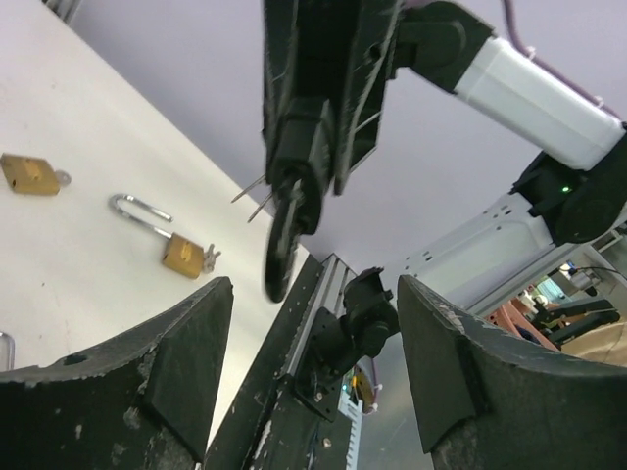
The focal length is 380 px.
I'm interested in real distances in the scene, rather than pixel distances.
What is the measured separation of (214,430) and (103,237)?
23.9cm

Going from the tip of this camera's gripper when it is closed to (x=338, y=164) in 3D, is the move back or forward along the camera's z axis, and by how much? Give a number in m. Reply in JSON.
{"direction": "forward", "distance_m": 0.048}

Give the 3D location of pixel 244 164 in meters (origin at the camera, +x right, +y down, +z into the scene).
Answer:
(-0.157, -0.147, 0.798)

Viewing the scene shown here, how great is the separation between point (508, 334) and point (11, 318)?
362 mm

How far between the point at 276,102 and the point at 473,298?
0.666 m

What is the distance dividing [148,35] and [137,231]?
0.488 m

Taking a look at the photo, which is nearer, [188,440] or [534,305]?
[188,440]

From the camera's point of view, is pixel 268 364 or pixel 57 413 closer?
pixel 57 413

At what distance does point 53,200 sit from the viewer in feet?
1.334

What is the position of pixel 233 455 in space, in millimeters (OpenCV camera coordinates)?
(-82, 211, 360)

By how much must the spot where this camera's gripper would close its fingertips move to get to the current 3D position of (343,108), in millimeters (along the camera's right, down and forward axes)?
(15, -86, 54)

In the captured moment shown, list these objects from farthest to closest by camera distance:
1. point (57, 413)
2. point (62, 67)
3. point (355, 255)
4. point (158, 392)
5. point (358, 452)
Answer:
point (355, 255) → point (62, 67) → point (358, 452) → point (158, 392) → point (57, 413)

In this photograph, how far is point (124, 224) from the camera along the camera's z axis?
0.458 metres

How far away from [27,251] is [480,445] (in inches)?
16.09

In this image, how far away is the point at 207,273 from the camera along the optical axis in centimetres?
50.3

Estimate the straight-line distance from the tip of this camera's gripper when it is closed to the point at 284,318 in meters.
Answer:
0.435

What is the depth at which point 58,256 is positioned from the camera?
0.367 metres

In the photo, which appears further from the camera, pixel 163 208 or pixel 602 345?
pixel 602 345

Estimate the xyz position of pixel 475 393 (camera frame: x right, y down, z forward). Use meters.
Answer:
(0.031, 0.031, 0.075)

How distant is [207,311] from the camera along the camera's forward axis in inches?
4.49

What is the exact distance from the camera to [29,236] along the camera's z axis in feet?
1.181

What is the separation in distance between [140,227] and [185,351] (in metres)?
0.425

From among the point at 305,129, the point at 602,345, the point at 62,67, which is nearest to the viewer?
the point at 305,129

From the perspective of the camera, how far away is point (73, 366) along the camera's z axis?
0.067m

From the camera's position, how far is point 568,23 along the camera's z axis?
615 millimetres

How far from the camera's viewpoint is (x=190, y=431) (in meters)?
0.099

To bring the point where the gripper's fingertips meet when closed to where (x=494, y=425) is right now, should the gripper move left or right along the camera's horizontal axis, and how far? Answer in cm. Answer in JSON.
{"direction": "right", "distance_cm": 3.4}
